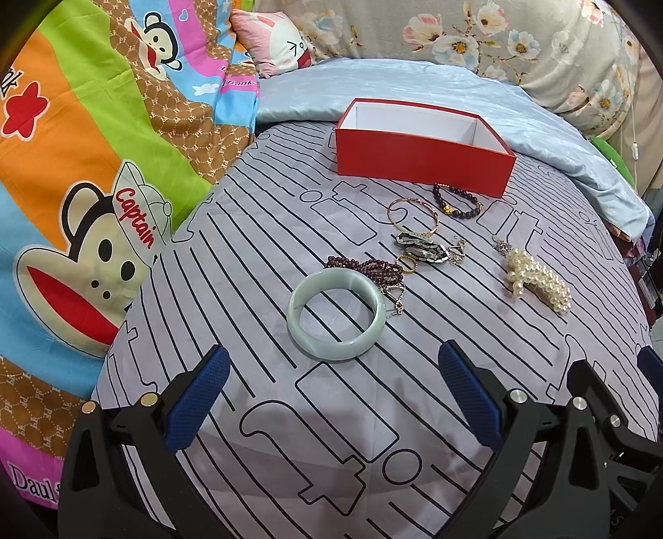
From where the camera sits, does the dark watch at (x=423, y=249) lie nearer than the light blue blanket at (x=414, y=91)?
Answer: Yes.
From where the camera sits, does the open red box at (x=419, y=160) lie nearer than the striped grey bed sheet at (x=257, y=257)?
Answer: No.
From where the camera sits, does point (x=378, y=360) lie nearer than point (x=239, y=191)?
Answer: Yes.
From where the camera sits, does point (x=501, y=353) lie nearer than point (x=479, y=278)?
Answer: Yes.
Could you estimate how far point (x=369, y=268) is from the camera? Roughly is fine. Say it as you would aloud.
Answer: Twenty-one centimetres.
